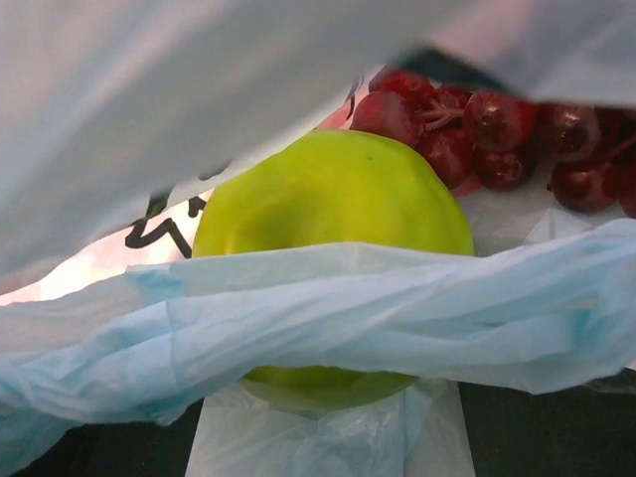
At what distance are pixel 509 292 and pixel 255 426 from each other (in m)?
0.134

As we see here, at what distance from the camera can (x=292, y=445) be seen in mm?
157

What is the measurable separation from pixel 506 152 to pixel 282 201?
7.9 cm

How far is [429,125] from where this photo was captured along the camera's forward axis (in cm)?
14.8

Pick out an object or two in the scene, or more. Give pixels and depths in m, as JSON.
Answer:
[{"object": "green round fruit", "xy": [334, 214], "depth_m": 0.093}]

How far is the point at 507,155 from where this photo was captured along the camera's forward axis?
0.439ft

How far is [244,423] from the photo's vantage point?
16.5 centimetres

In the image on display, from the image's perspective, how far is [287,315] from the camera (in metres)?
0.062

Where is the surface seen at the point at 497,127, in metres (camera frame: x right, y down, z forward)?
(0.054, -0.033, 0.126)

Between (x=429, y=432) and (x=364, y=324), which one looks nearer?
(x=364, y=324)

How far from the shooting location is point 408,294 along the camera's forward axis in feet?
0.198

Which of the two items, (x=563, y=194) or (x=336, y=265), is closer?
(x=336, y=265)

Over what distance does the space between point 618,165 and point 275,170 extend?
99 mm

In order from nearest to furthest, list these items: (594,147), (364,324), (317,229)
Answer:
(364,324)
(317,229)
(594,147)

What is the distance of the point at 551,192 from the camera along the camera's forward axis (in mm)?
142

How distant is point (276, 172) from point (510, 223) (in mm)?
90

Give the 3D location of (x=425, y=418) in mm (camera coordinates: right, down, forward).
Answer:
(35, 59, 138)

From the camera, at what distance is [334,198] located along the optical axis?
9.5 cm
